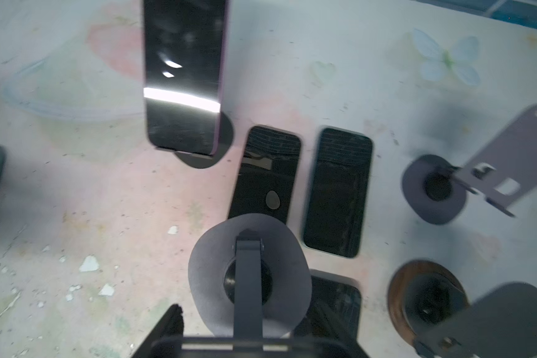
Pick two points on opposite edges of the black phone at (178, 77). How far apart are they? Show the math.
True size ≈ 6.8 cm
Edges: (145, 77), (220, 77)
Size in the image = 220 − 145 = 75 px
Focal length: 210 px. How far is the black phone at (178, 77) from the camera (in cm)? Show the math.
Depth = focal length × true size / size in the image = 210 × 6.8 / 75 = 19.0 cm
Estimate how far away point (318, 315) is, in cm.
8.5
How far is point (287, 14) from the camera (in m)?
0.314
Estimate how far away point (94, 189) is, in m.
0.259
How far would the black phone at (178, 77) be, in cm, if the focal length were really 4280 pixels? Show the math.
Depth = focal length × true size / size in the image = 4280 × 6.8 / 75 = 388.1 cm
